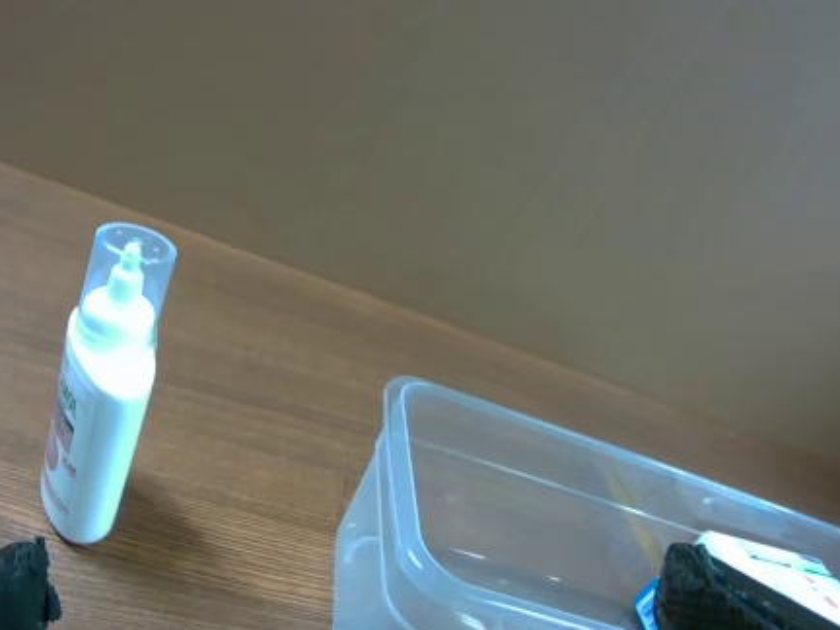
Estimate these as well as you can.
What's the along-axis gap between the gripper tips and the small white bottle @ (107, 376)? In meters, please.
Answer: That'd be 0.136m.
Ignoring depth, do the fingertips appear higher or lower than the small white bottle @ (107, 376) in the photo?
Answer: In the photo, the fingertips appear lower than the small white bottle @ (107, 376).
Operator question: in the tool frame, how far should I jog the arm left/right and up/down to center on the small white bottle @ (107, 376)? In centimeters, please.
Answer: Shift 9.3cm to the left and 4.0cm down.
